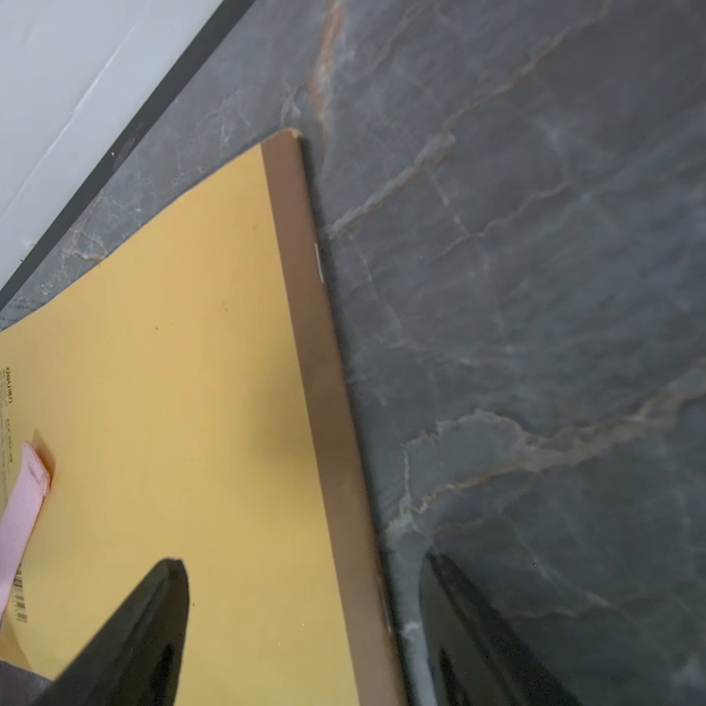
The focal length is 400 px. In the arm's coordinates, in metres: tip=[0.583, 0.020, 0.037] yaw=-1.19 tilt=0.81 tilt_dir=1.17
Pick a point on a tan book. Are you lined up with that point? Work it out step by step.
Tan book: at (170, 380)
Where the gripper would land if lowered straight down: (332, 551)
Offset right in the picture ≈ -0.068 m
Offset up in the picture ≈ 0.043 m
Picture right, in the arm's axes = (cos(yaw), sin(yaw)) = (cos(-1.19), sin(-1.19)) = (0.372, -0.928)
Picture up, in the arm's axes = (-sin(yaw), cos(yaw)) = (0.928, 0.372)
Move = offset right × picture right + offset up × picture up = -0.068 × (0.372, -0.928) + 0.043 × (0.928, 0.372) = (0.015, 0.079) m
Target = tip + move = (0.583, 0.020) + (0.015, 0.079) = (0.598, 0.099) m
Length of the move = √(0.015² + 0.079²) = 0.080 m
Lined up (within 0.02 m)? 0.080 ≥ 0.02, so no
